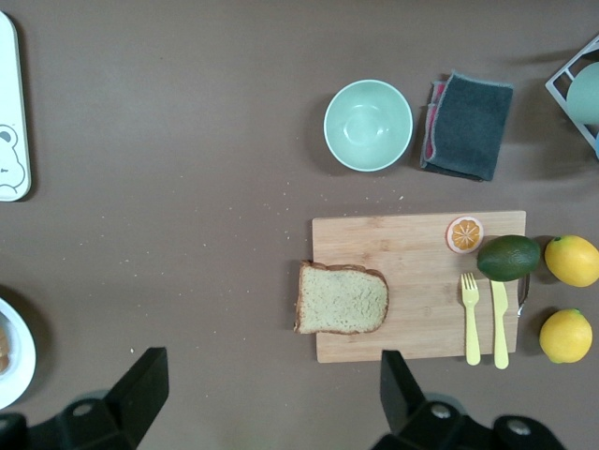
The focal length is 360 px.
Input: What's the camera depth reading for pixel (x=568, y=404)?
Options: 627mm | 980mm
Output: 627mm
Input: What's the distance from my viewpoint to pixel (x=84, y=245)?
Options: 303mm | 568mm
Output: 568mm
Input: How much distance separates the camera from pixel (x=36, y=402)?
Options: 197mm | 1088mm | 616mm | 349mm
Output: 616mm
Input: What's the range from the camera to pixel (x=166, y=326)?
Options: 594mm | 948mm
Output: 594mm
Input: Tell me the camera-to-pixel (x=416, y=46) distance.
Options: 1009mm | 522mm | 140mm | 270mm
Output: 522mm
